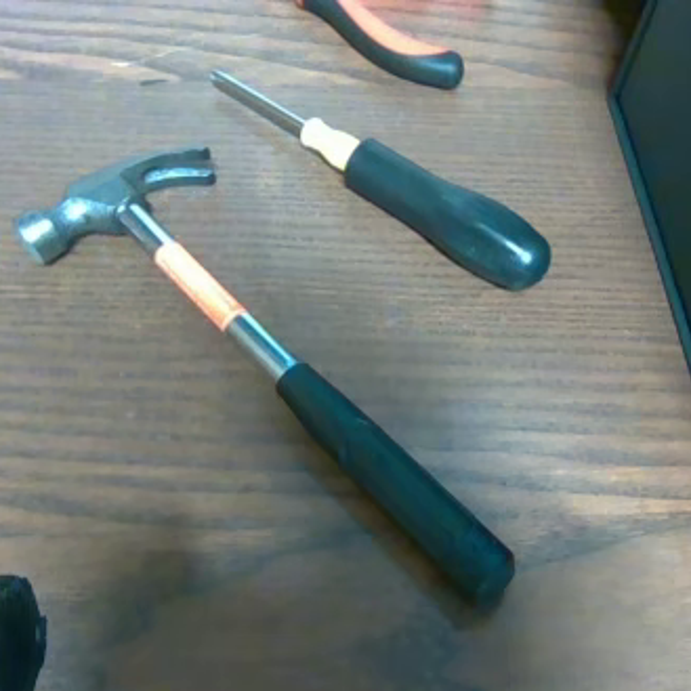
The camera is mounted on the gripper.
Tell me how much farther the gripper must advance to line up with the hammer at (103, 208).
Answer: It's 5.8 in.
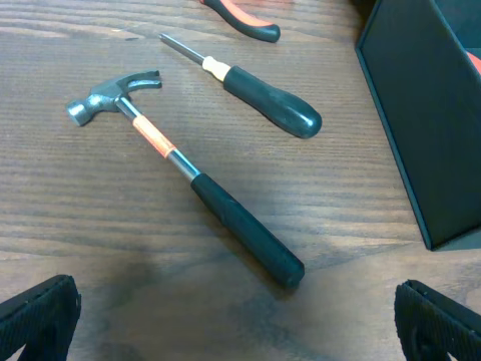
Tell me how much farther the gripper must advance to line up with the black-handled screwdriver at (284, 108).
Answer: It's 5.8 in.
